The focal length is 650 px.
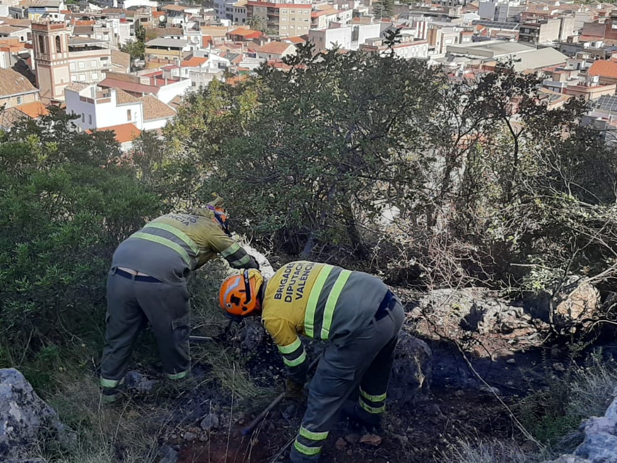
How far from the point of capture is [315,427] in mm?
3790

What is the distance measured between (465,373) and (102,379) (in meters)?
2.73

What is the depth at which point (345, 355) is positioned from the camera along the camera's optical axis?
12.4 ft

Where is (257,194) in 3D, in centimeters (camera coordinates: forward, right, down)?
(630, -50, -36)

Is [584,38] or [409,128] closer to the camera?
[409,128]

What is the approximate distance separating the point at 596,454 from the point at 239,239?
4.35 m

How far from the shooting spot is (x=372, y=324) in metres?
3.79

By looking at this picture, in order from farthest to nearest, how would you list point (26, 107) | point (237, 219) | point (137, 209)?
point (26, 107) → point (237, 219) → point (137, 209)

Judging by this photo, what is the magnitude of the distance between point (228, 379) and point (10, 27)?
62197mm

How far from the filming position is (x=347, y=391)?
12.7ft

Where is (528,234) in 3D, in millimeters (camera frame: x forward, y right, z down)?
(6491, 2137, 34)

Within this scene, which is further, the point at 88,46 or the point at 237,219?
the point at 88,46

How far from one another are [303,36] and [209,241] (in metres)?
69.2

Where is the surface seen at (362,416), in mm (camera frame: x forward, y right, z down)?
(4321, 351, 1217)

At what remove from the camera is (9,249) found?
497cm

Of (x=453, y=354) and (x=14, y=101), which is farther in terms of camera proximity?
(x=14, y=101)

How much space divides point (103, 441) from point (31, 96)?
45.5 m

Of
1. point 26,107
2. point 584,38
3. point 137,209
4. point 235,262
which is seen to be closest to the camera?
point 235,262

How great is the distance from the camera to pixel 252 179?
638 cm

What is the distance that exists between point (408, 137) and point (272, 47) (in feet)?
152

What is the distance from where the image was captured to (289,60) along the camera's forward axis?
7.31 meters

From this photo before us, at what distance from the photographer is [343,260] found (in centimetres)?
659

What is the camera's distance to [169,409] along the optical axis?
4.47 meters
